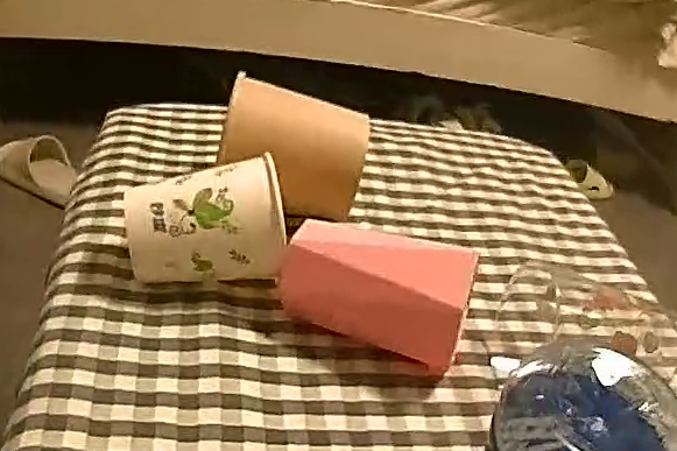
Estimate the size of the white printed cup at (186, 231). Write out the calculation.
Real size ≈ 8.1 cm
Opposite edges: (127, 242), (284, 213)
Apparent size = sqrt((284 - 127)^2 + (242 - 213)^2) = 160 px
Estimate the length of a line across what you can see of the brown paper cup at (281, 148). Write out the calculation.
Real size ≈ 8.5 cm
Opposite edges: (224, 129), (360, 174)
Apparent size = sqrt((360 - 224)^2 + (174 - 129)^2) = 143 px
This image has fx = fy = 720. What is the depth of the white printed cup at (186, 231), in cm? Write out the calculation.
Depth = focal length * real size / apparent size = 720 * 8.1 / 160 = 36.5 cm
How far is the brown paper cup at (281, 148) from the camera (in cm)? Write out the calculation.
Depth = focal length * real size / apparent size = 720 * 8.5 / 143 = 42.8 cm
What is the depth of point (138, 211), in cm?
36.6
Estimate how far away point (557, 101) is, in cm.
177.7
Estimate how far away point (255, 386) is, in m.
0.34
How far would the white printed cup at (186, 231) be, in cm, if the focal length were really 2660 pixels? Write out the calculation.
Depth = focal length * real size / apparent size = 2660 * 8.1 / 160 = 134.7 cm
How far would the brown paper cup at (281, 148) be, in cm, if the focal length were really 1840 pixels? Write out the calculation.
Depth = focal length * real size / apparent size = 1840 * 8.5 / 143 = 109.4 cm
